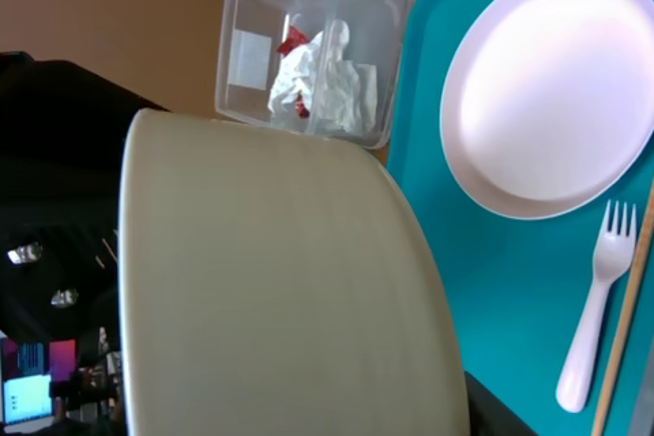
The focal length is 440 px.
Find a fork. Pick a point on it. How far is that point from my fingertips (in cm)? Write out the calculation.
Where the fingertips would meet: at (353, 392), depth: about 9.5 cm
Fork: at (617, 237), depth: about 29.9 cm
Ahead = object depth - fingertip depth = 29.9 - 9.5 = 20.4 cm
Right of the fingertips: about 18.0 cm
Down from the fingertips: about -3.0 cm
Distance = sqrt(ahead^2 + right^2 + down^2) = sqrt(20.4^2 + 18.0^2 + (-3.0)^2) = 27.4 cm
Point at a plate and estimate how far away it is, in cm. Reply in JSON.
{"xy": [559, 74], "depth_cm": 33.3}
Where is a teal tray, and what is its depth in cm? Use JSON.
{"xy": [514, 265], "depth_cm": 37.1}
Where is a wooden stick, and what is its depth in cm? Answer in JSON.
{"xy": [650, 217], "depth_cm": 28.3}
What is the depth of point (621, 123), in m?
0.297
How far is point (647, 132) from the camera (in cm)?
27.7
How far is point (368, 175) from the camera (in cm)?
8.6
